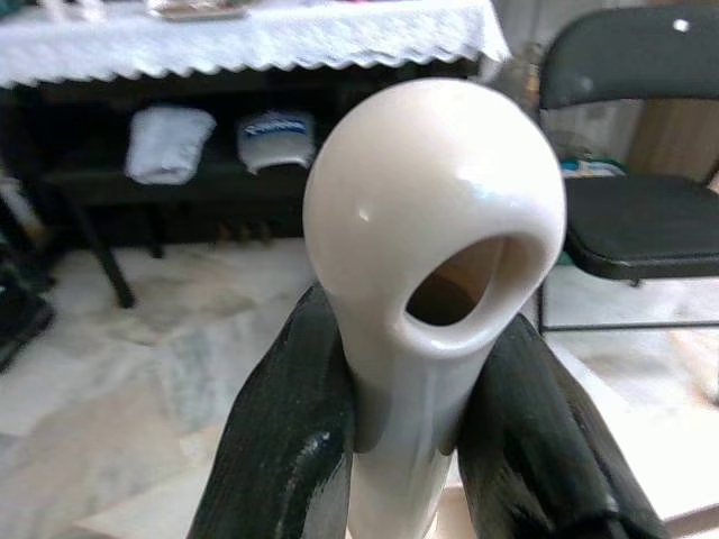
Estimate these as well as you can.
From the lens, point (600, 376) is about 1063 millimetres away.
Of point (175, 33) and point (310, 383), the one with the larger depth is point (175, 33).
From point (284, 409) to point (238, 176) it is 1021 millimetres.
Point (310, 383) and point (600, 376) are 1168 millimetres apart.
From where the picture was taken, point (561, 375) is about 69 millimetres away.
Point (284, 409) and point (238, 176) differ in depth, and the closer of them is point (284, 409).
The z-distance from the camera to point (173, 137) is 1033 millimetres.
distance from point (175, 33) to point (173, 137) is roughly 215 millimetres
